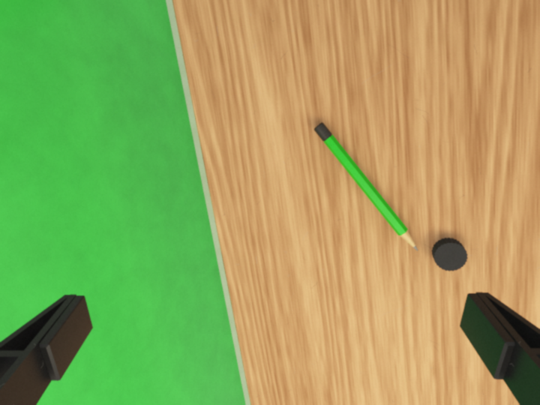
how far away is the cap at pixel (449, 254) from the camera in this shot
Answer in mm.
337 mm

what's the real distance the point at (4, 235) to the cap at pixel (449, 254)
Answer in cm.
57.9 cm

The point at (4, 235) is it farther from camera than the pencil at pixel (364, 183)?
yes

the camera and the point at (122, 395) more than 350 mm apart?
yes

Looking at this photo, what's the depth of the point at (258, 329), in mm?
423 mm

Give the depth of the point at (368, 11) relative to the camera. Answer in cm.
31.1 cm

